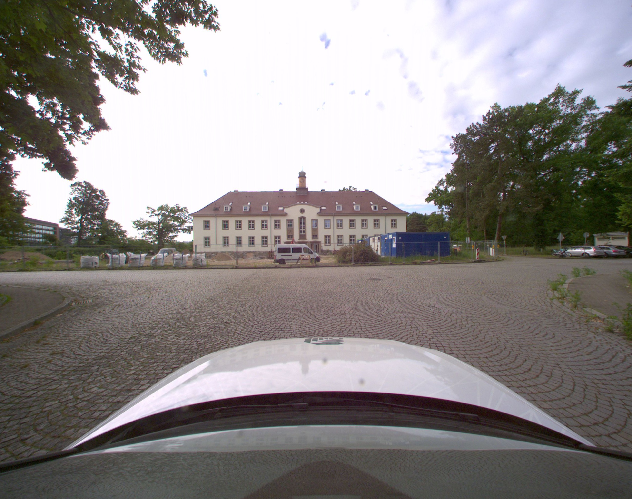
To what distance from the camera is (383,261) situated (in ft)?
77.9

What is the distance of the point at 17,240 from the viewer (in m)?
61.8

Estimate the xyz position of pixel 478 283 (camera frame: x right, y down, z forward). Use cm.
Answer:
(684, 149, 1023)

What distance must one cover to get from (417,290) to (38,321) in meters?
10.4

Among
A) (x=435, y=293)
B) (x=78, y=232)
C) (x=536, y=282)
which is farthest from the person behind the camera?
(x=78, y=232)

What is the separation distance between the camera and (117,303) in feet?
23.7

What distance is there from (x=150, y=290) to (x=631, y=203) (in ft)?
79.3

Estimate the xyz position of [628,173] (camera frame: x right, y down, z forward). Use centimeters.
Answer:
(1587, -381, 1219)

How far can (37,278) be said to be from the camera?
47.3ft

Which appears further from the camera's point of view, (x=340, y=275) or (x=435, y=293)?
(x=340, y=275)

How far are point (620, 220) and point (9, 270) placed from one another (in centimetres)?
4318

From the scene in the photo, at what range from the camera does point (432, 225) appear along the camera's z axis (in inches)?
2831

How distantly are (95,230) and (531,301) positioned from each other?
287ft

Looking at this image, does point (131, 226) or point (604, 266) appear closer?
point (604, 266)

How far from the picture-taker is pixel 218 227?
5426 centimetres

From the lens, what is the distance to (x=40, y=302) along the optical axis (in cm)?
720

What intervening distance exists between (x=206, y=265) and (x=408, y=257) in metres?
19.4

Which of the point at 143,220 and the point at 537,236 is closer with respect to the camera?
the point at 537,236

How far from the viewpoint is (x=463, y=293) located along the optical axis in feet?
25.3

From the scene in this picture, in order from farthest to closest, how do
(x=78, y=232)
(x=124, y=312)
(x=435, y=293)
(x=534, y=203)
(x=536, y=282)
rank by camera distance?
(x=78, y=232) > (x=534, y=203) > (x=536, y=282) > (x=435, y=293) > (x=124, y=312)

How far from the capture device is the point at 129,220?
242ft

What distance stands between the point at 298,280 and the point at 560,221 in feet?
142

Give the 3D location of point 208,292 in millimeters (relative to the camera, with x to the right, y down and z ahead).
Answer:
(-3978, 1584, 8432)
